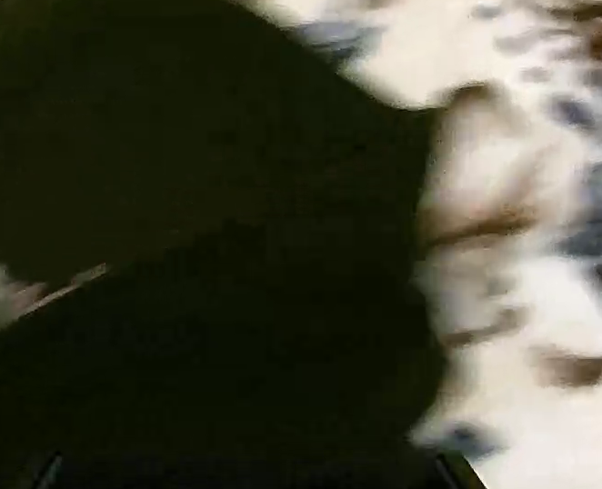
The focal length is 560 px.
The depth of the spot at column 42, row 89 is 26.0 centimeters.
Seen from the camera, of the folded black garment near column 159, row 167 and the spot at column 549, row 277 the further one is the folded black garment near column 159, row 167.
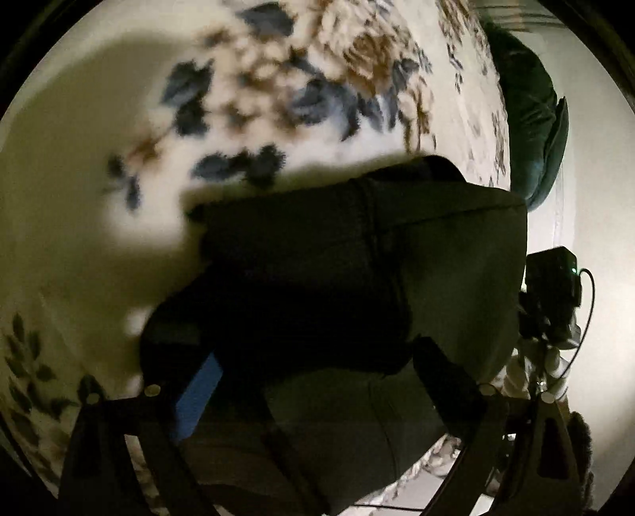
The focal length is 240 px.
The depth of the spot at column 361, row 64 is 10.3 centimeters.
Seen from the camera, of the spot at column 288, row 240 and the spot at column 491, row 104 the further one is the spot at column 491, row 104.
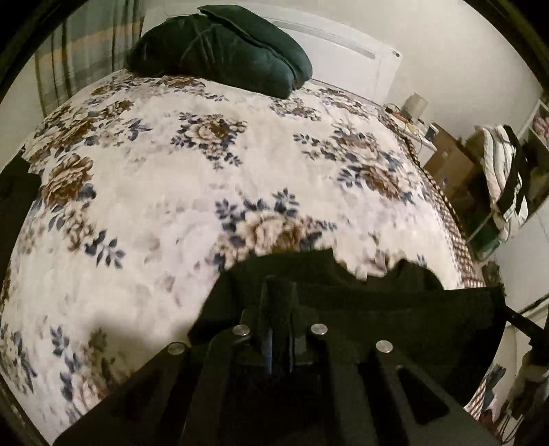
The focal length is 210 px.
The depth of the spot at column 421, row 169 is 66.4 centimeters.
Seen from the camera, of the floral blanket near column 172, row 206 and the spot at column 415, row 234 the further one is the spot at column 415, row 234.
